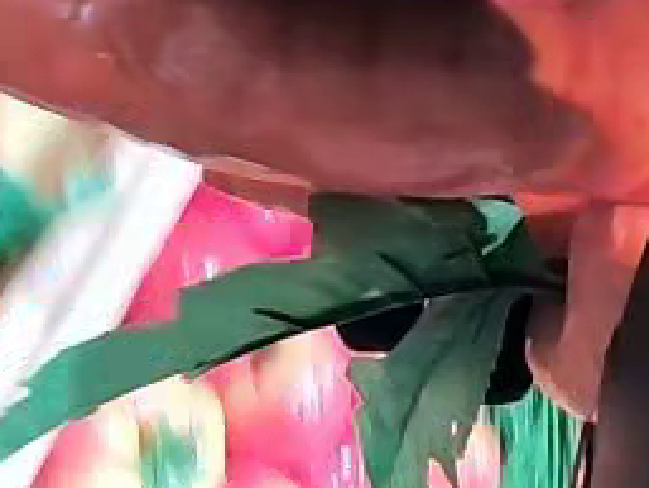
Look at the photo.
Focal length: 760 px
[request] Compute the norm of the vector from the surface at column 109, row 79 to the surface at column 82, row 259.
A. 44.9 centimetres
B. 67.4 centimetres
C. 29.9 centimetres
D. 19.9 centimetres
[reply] D
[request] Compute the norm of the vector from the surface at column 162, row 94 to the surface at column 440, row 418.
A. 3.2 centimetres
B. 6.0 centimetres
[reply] B
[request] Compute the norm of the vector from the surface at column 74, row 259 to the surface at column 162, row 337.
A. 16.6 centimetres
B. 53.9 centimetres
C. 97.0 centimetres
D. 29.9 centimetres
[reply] A
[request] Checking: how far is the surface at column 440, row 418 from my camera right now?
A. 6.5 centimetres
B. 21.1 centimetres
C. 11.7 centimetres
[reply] C
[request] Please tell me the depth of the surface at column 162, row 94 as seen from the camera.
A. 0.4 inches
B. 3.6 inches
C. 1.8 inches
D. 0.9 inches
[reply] B
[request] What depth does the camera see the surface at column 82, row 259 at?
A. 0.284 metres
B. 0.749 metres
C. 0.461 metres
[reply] A
